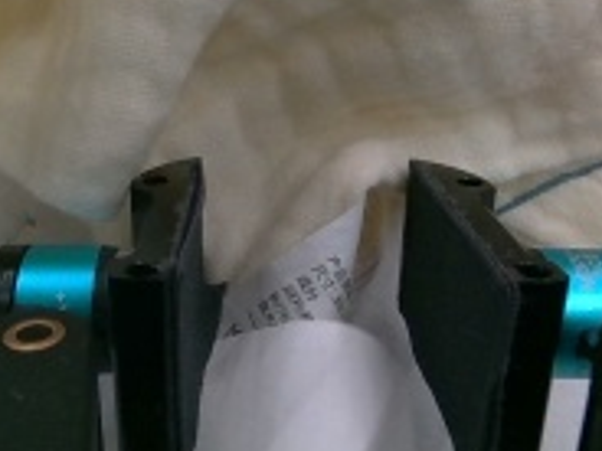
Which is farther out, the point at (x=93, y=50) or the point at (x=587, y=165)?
point at (x=587, y=165)
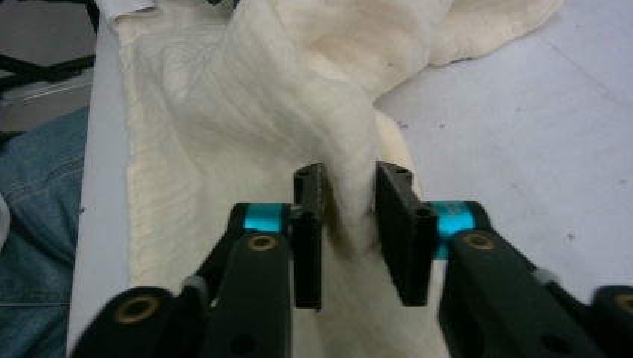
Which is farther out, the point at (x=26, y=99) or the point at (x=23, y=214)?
point at (x=26, y=99)
